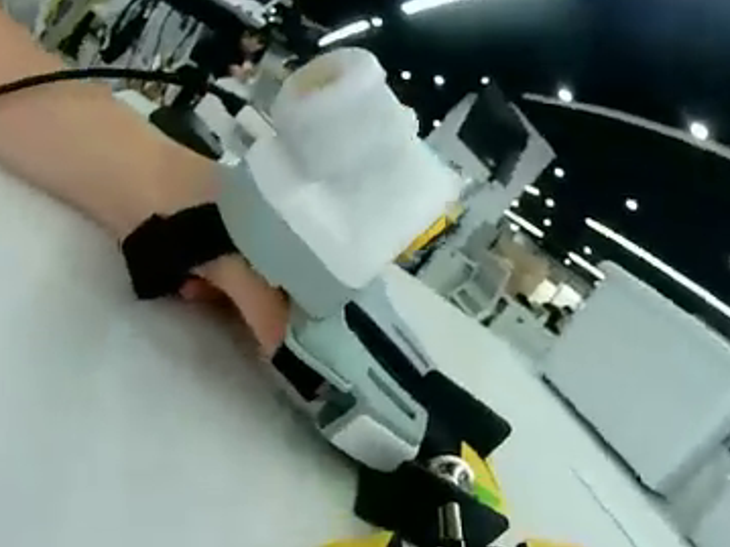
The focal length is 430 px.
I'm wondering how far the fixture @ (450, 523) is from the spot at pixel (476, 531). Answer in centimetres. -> They're about 2.2 cm apart.
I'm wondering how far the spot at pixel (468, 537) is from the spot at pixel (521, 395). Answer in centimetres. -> They're about 44.9 cm apart.
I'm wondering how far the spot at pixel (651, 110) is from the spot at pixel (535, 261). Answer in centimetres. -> They're about 195.4 cm apart.
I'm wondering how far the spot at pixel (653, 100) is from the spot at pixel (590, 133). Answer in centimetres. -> They're about 136.0 cm apart.
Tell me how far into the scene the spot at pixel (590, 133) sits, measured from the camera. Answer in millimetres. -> It's 4167 mm away.
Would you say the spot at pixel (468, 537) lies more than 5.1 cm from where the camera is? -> Yes.
